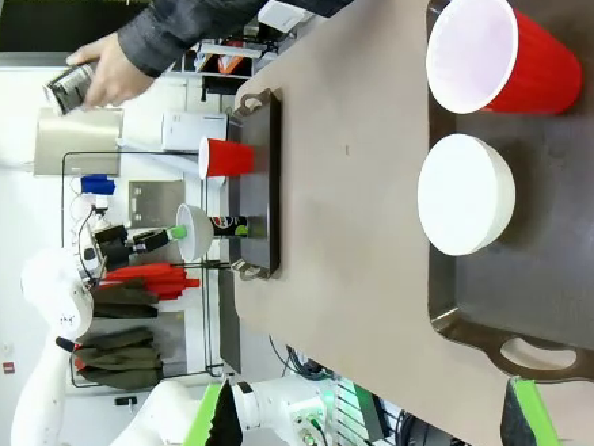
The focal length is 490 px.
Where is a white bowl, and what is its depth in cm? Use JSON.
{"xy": [467, 189], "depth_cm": 43.2}
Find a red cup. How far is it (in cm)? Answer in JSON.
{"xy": [494, 60], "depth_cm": 35.2}
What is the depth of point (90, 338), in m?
3.83
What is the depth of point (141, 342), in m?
4.07
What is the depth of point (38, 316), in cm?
375.8
